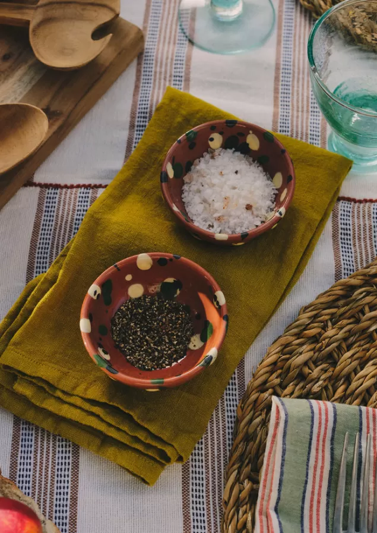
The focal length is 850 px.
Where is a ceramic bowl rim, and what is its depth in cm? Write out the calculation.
Pixel: (148, 380)
Opposite edges: (113, 379), (189, 259)
Apparent size = sqrt((189 - 113)^2 + (379 - 259)^2) = 142 px
True size: about 8.9 cm
Depth = focal length * true size / apparent size = 850 * 8.9 / 142 = 53.3 cm
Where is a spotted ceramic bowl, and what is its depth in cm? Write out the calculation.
Pixel: (153, 283)
Opposite edges: (79, 324), (225, 308)
Apparent size = sqrt((225 - 79)^2 + (324 - 308)^2) = 147 px
True size: about 9.6 cm
Depth = focal length * true size / apparent size = 850 * 9.6 / 147 = 55.5 cm
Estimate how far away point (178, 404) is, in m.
0.549
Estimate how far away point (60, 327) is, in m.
0.568
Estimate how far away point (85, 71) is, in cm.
65.5
